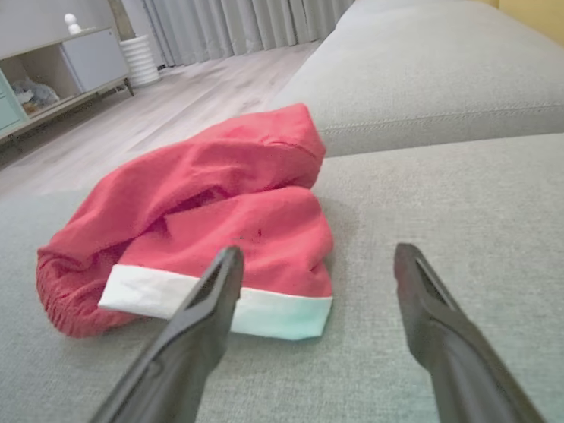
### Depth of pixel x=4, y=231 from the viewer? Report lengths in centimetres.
38.0

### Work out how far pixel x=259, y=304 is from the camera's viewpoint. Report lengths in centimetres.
16.8

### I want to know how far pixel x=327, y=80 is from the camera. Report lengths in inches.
26.2

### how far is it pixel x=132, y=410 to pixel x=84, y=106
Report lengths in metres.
3.404

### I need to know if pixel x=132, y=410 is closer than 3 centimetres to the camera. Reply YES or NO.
NO

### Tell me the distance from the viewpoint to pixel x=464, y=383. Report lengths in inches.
2.5

